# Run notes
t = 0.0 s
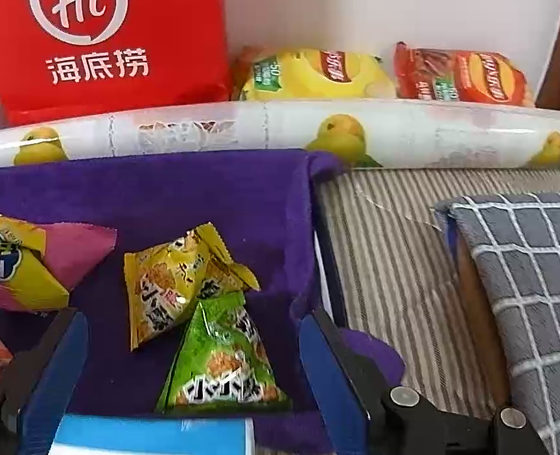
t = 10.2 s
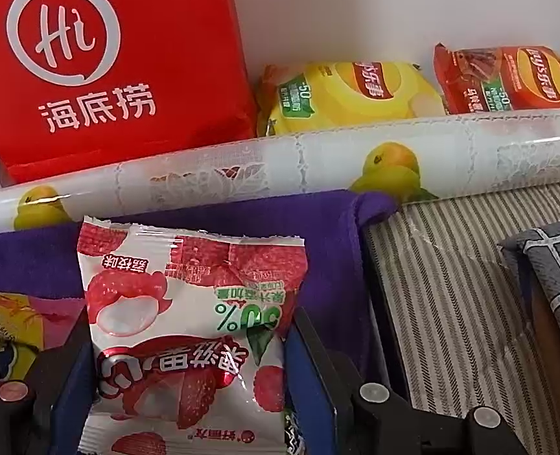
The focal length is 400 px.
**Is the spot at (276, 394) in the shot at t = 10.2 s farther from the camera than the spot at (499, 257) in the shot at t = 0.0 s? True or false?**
false

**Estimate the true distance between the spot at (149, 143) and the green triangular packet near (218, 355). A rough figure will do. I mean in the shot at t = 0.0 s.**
around 179 millimetres

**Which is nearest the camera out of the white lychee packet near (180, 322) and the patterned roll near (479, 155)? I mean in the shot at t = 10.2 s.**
the white lychee packet

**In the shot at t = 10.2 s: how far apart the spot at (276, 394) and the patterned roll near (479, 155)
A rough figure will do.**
around 233 millimetres

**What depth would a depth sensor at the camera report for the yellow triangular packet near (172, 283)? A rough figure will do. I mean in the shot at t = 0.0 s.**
around 219 millimetres

